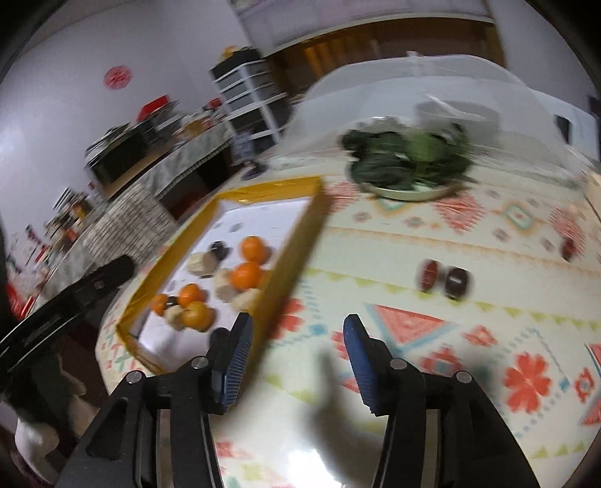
The spot at (x=275, y=74) appears at a camera distance of 1.239 m.
The spot at (x=438, y=126) appears at a camera distance of 0.288 m.
The spot at (x=294, y=199) appears at a camera distance of 0.364 m.
The spot at (x=408, y=200) appears at a camera distance of 0.279 m.
The spot at (x=452, y=134) appears at a camera distance of 0.245 m.
The spot at (x=449, y=220) appears at a camera distance of 0.229 m.
The range from the camera to the spot at (x=329, y=164) is 0.440 m.
Straight-line distance, the spot at (x=329, y=164) to the spot at (x=438, y=126): 0.233 m.
